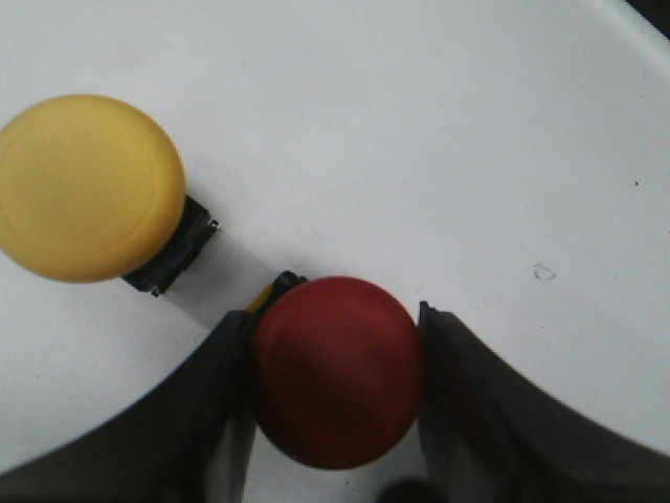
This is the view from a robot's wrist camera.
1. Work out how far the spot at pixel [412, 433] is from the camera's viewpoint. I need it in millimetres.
183
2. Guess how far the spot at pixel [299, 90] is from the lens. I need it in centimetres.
19.2
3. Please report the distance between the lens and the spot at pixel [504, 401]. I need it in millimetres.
79
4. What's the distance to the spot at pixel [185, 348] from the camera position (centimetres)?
17.3
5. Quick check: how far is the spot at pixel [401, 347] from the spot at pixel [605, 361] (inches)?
5.1
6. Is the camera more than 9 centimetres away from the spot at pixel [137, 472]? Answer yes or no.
no
